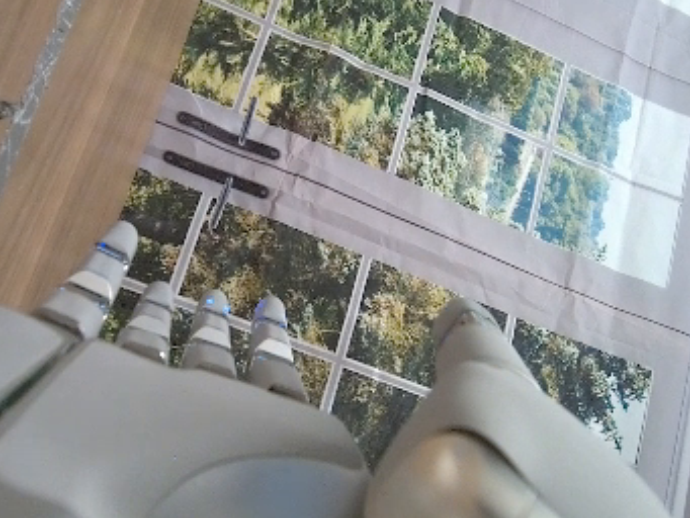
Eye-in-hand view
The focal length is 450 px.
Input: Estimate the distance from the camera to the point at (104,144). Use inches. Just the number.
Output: 13.7
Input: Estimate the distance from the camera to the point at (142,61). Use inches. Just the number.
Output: 15.0
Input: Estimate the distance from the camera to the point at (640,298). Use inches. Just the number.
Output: 25.3
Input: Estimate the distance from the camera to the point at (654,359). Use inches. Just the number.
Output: 25.1
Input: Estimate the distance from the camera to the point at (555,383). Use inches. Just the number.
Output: 23.5
